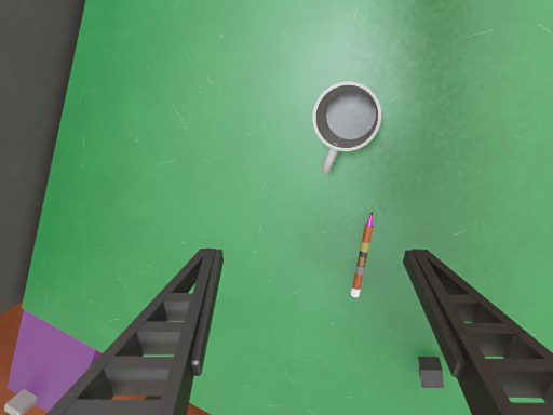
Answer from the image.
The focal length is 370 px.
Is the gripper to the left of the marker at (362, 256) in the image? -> yes
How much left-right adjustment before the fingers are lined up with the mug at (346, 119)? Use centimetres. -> right by 7.5 centimetres
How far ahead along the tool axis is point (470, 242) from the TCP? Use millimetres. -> approximately 300 millimetres
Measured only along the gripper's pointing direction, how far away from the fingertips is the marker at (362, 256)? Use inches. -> approximately 12.2 inches
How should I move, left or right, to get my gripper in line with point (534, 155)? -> right
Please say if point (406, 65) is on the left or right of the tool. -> right
